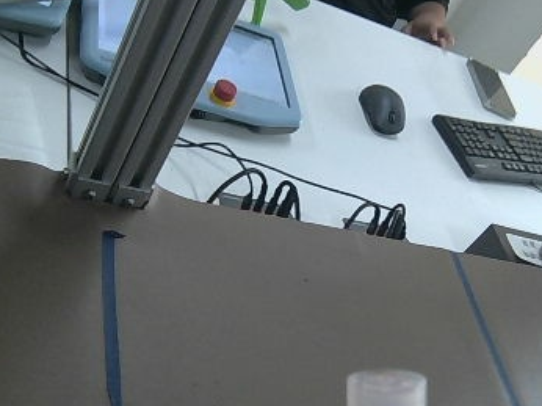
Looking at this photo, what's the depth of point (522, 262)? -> 93.9 cm
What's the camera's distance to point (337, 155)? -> 104.5 cm
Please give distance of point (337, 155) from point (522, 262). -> 29.8 cm
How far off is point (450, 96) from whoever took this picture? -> 136.1 cm
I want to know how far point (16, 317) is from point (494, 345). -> 47.0 cm
